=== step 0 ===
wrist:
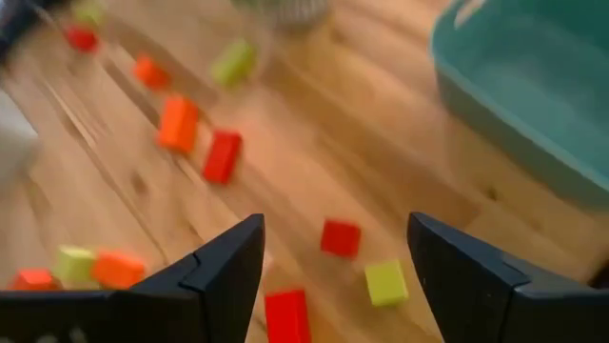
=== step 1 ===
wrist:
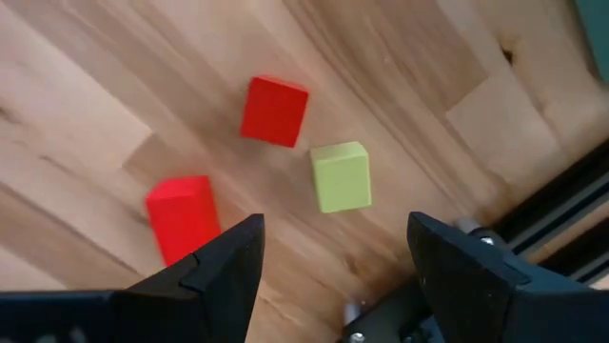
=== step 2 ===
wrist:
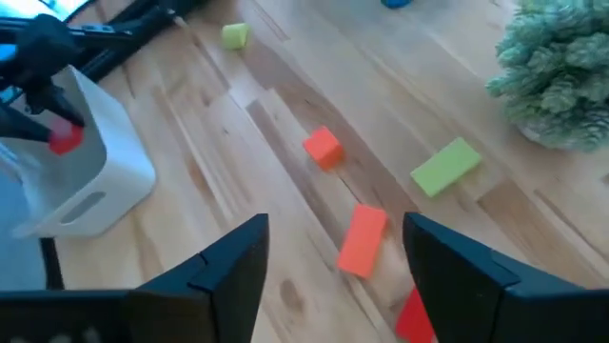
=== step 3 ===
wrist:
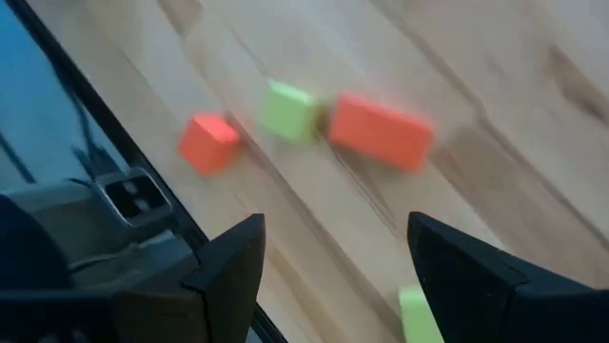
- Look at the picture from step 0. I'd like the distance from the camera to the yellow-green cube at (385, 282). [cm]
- Looking through the camera, the yellow-green cube at (385, 282) is about 25 cm away.
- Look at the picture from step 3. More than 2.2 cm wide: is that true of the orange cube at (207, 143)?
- Yes.
